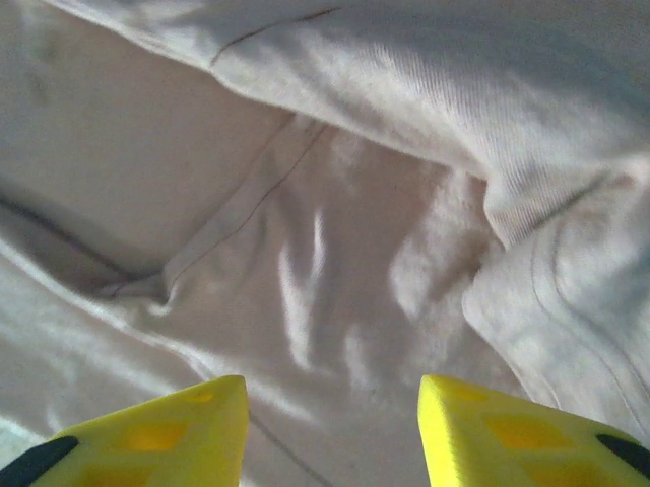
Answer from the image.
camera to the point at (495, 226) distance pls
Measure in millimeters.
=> I'd say 126 millimeters.
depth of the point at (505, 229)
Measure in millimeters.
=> Roughly 124 millimeters from the viewpoint.
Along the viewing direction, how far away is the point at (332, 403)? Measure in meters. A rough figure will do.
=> Looks like 0.16 meters.
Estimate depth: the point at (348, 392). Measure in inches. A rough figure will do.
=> Close to 6 inches.
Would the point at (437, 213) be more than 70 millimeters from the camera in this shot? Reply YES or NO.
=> YES
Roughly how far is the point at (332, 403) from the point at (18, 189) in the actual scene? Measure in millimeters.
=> Roughly 143 millimeters in a straight line.
